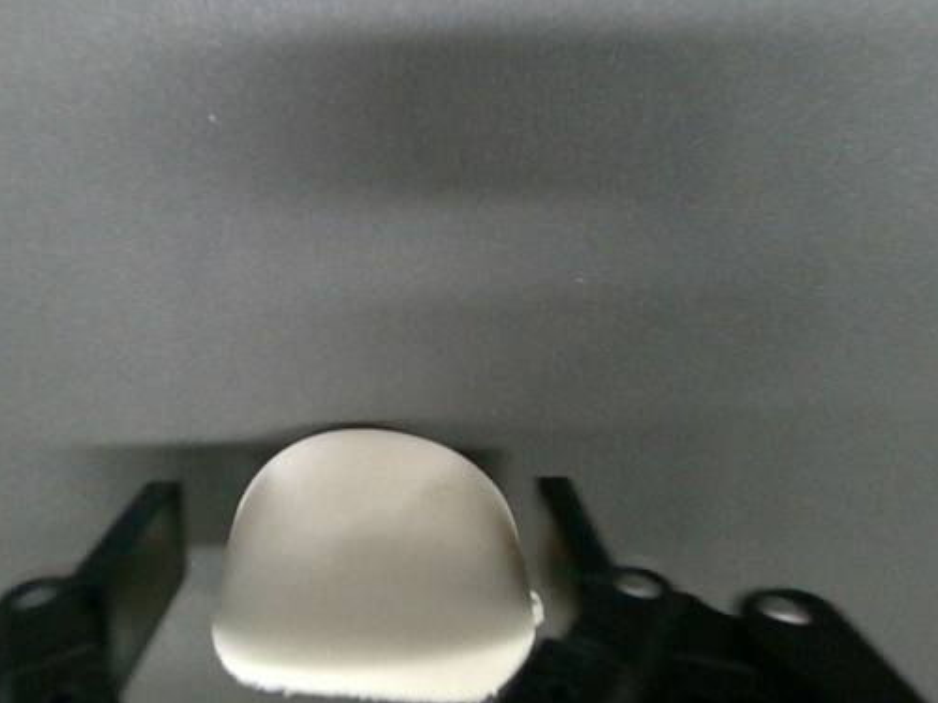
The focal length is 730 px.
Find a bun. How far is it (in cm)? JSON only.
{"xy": [365, 581], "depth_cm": 13.1}
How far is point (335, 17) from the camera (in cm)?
12.6
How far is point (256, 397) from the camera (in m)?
0.15
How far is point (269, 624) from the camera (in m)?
0.13
